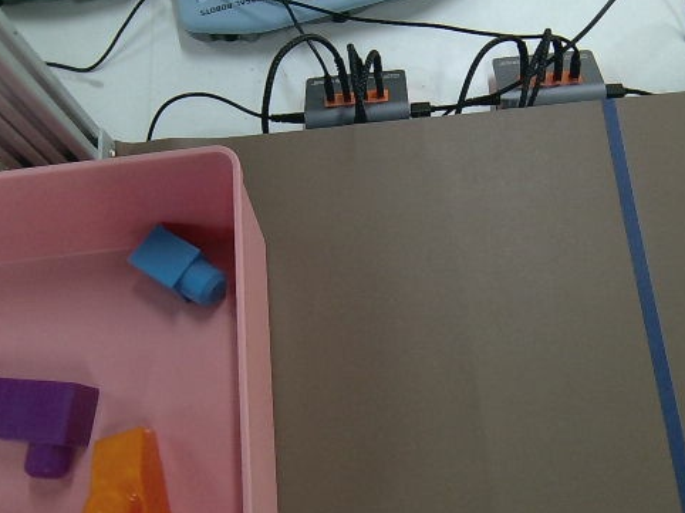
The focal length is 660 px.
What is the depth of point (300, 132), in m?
0.496
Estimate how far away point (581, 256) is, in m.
0.456
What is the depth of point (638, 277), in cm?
44.9
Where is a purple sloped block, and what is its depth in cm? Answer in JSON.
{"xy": [40, 414], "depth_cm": 39.7}
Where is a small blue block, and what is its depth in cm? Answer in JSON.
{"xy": [169, 259], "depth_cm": 42.8}
